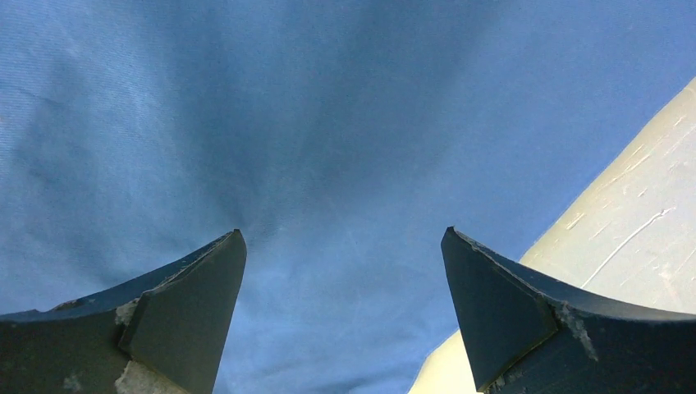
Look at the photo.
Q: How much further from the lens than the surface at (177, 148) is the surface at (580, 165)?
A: The surface at (580, 165) is more remote from the camera than the surface at (177, 148) by 9.6 cm.
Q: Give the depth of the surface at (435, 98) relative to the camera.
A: The estimated depth of the surface at (435, 98) from the camera is 15.4 cm.
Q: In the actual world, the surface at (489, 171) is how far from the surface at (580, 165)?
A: The 3D distance between the surface at (489, 171) and the surface at (580, 165) comes to 7.5 cm.
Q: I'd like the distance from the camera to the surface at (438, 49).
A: Relative to the camera, the surface at (438, 49) sits at a depth of 14.2 cm.
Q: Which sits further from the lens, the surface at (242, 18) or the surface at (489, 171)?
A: Of the surface at (489, 171) and the surface at (242, 18), the one farther from the camera is the surface at (489, 171).
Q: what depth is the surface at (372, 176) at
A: The z-distance from the camera to the surface at (372, 176) is 16.6 cm.
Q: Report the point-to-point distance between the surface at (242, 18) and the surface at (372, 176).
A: The Euclidean distance from the surface at (242, 18) to the surface at (372, 176) measures 8.5 cm.
